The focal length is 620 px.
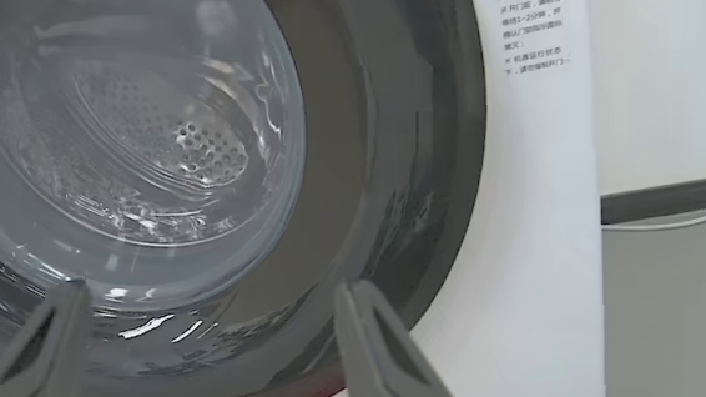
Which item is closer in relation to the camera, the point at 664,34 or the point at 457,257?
the point at 457,257

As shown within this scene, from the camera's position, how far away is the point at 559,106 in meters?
0.409

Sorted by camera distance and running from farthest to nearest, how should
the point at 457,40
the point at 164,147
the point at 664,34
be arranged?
1. the point at 664,34
2. the point at 164,147
3. the point at 457,40

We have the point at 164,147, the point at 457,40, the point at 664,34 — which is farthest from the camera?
the point at 664,34

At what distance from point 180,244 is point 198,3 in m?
0.180

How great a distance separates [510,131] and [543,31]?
60 millimetres

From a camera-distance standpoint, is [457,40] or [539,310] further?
[539,310]

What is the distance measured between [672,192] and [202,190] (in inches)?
37.06

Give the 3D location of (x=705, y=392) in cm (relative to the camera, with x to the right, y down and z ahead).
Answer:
(38.7, 21.9, 77.1)

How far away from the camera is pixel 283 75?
1.281 feet

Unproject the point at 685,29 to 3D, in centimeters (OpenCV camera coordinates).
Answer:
(48.3, -24.9, 105.9)

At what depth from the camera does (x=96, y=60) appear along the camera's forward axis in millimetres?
416

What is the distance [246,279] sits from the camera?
1.444ft

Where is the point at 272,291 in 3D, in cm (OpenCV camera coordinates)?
(-5.6, 6.5, 42.9)

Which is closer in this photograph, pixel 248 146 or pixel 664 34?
pixel 248 146

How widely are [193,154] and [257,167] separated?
0.052m

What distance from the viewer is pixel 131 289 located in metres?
0.462

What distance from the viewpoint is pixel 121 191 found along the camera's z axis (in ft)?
1.508

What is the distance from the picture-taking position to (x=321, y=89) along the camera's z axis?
1.211 ft

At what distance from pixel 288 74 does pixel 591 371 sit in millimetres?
329

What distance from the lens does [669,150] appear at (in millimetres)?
1140

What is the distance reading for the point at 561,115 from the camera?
1.354 ft

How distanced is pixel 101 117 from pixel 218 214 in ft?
0.374
